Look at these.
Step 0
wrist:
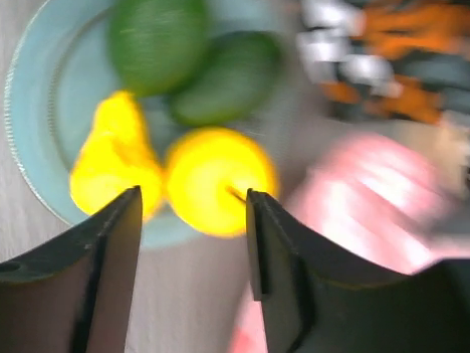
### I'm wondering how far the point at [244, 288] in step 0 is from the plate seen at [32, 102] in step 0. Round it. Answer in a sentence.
That's roughly 0.27 metres.

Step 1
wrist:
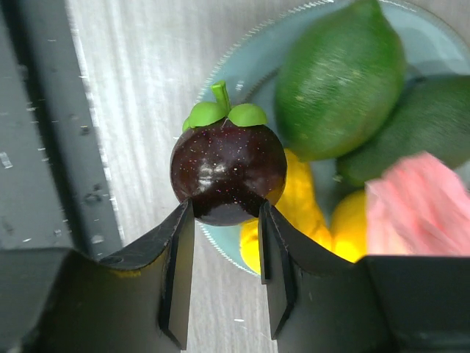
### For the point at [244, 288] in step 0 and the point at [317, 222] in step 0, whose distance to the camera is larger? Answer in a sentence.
It's the point at [244, 288] in step 0.

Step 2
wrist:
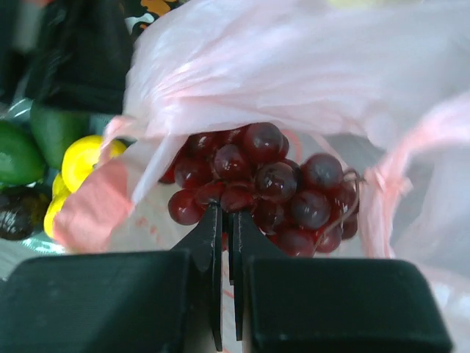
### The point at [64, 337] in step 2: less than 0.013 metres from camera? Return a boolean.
False

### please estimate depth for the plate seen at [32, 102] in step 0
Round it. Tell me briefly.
0.25 metres from the camera.

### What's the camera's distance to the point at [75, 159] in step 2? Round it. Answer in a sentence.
The camera is 0.32 metres from the point at [75, 159] in step 2.

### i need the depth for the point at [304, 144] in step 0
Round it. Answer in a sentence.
It's roughly 0.39 metres from the lens.

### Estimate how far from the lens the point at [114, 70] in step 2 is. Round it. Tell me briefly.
Somewhere near 0.17 metres.

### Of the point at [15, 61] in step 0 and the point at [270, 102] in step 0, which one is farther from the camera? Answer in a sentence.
The point at [270, 102] in step 0 is further.

